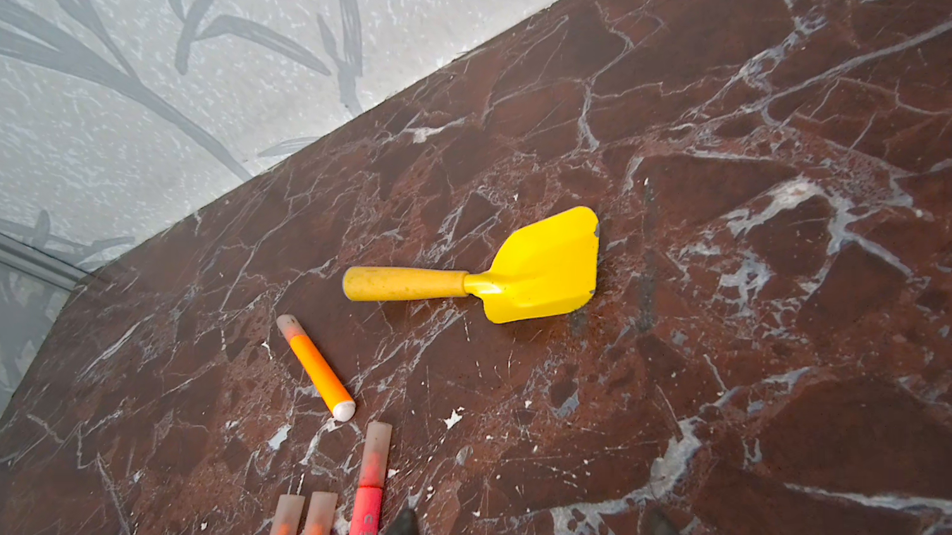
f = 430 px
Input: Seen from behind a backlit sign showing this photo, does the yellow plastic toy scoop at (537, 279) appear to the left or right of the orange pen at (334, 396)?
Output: Left
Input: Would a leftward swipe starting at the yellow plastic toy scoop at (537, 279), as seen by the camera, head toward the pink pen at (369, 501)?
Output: Yes
